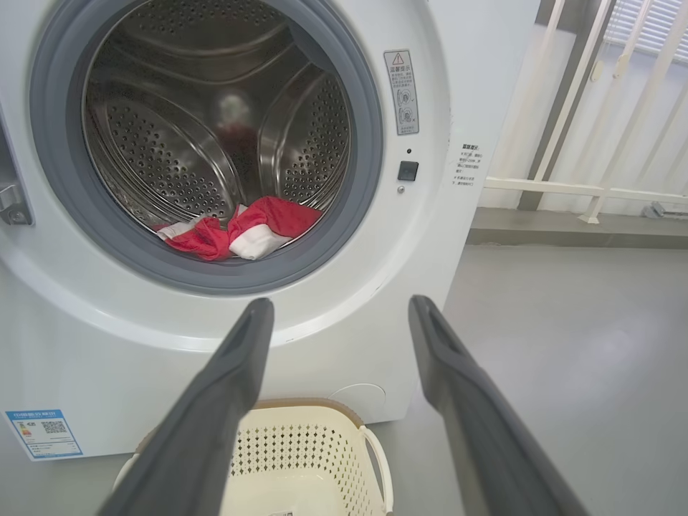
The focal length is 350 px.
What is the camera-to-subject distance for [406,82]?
37.3 cm

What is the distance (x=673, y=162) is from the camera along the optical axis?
69.21 inches

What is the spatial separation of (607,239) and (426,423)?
1.547 m

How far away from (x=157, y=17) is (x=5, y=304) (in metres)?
0.496

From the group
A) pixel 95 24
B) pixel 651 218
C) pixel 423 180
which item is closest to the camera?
pixel 95 24

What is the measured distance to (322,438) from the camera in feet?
1.731

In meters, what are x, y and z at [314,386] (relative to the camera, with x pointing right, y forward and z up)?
(-0.044, 0.532, -0.201)

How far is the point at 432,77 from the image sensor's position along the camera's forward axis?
0.371 metres

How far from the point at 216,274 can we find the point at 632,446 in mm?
867

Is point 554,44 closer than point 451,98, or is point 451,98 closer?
point 451,98

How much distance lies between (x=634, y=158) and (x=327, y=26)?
201.9 centimetres

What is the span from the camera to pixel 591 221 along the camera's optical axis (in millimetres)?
1745

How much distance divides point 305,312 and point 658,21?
1921 mm

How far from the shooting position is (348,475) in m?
0.498

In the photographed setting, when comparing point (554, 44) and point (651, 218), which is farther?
point (651, 218)

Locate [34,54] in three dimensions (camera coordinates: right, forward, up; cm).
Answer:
(-26.6, 29.0, 17.5)

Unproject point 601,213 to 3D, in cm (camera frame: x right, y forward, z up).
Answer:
(139.5, 187.7, 24.2)

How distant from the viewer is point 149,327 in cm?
43.4

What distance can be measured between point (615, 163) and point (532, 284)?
0.923 m

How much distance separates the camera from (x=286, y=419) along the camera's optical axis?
509 millimetres

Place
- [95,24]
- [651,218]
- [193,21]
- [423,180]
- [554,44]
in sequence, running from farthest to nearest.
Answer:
[651,218]
[554,44]
[193,21]
[423,180]
[95,24]

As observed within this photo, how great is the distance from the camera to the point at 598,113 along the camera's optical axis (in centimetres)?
156.5

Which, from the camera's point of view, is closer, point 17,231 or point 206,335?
point 17,231
